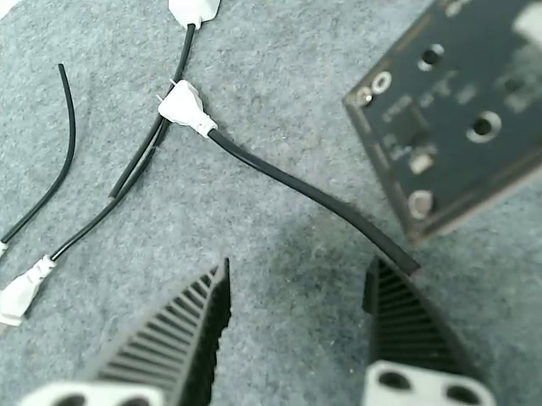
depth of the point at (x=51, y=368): 17.5 centimeters
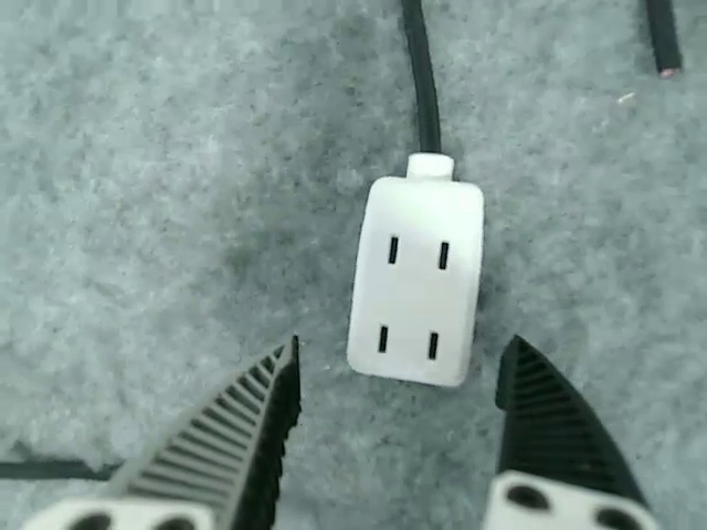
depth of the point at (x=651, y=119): 12.0 centimeters
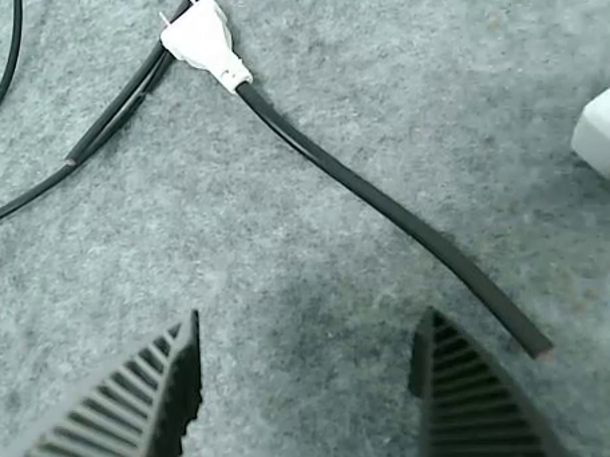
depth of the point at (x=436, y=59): 17.7 centimeters
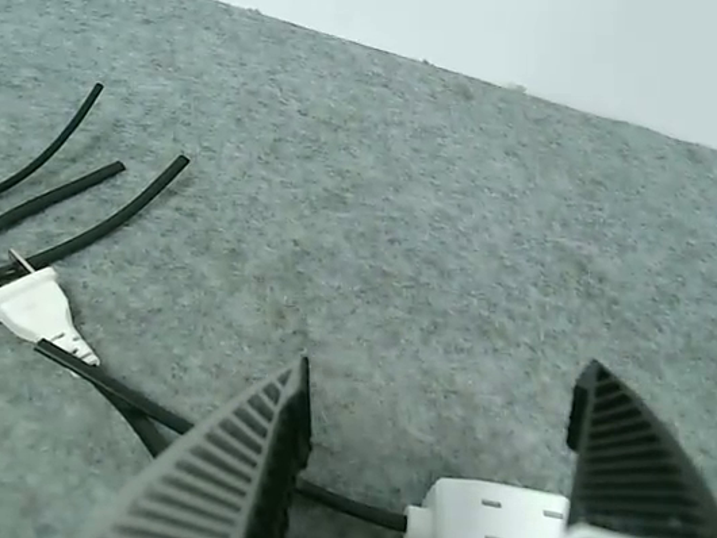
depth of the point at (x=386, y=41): 37.6 centimeters
